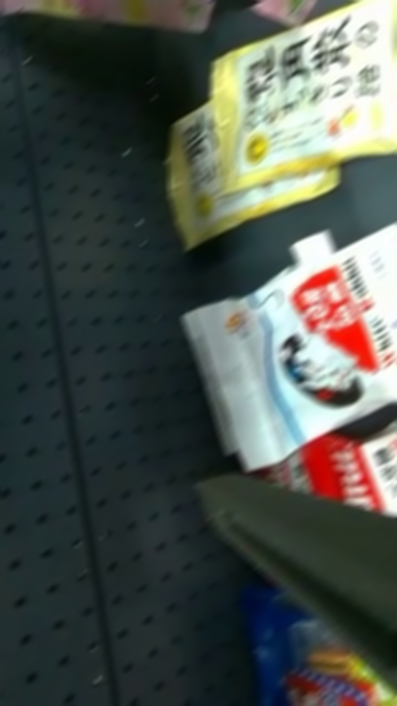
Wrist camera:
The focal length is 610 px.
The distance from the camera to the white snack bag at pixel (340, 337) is 452 millimetres.
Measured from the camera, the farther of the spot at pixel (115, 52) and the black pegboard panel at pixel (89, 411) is the spot at pixel (115, 52).
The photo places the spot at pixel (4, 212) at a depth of 498 millimetres.
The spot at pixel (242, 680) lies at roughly 545 millimetres from the camera.
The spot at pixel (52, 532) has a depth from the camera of 475 millimetres.
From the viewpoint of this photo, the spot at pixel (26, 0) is 507 millimetres away.
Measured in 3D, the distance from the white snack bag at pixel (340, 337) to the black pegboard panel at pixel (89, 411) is 212 millimetres.
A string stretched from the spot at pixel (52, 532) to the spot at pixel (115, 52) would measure 461 millimetres.
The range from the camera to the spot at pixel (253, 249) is 554 millimetres.
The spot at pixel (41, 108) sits 538 millimetres from the camera.
